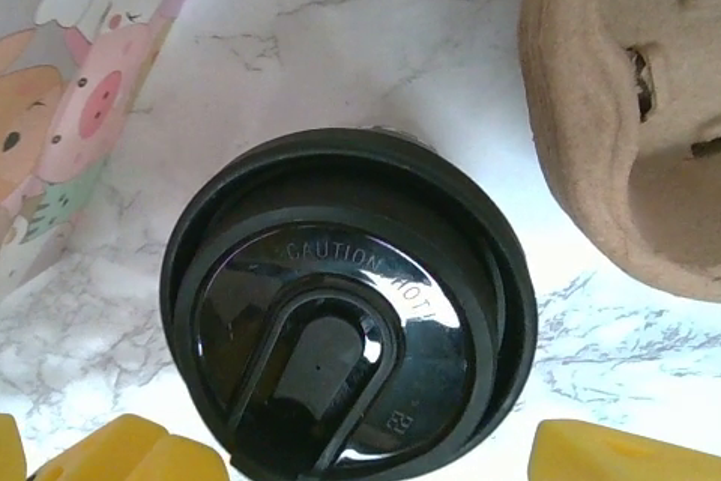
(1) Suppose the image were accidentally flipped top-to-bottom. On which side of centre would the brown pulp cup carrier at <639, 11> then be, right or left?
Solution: Right.
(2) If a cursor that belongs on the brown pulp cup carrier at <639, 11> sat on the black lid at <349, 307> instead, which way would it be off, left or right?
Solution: Left.
